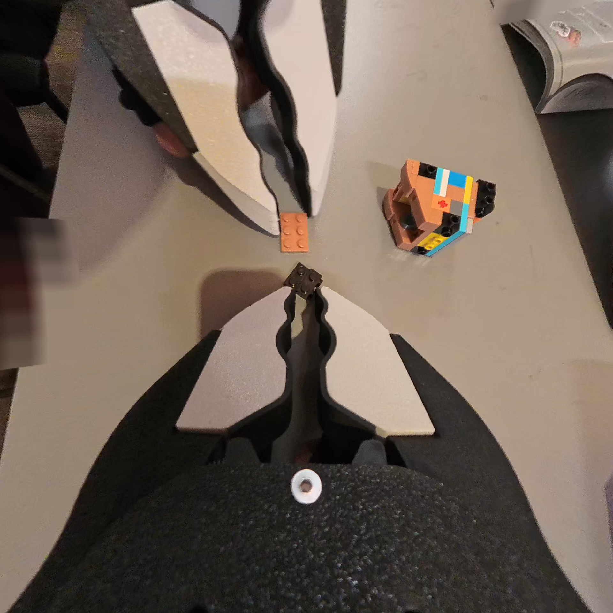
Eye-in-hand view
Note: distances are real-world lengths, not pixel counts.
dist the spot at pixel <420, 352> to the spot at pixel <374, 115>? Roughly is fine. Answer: 6 in.
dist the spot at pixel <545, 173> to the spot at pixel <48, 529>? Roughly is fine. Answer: 14 in.
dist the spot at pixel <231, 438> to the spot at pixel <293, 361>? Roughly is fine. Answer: 3 in.
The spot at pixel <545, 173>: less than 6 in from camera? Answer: No.
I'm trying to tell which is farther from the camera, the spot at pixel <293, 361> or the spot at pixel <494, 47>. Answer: The spot at pixel <494, 47>.
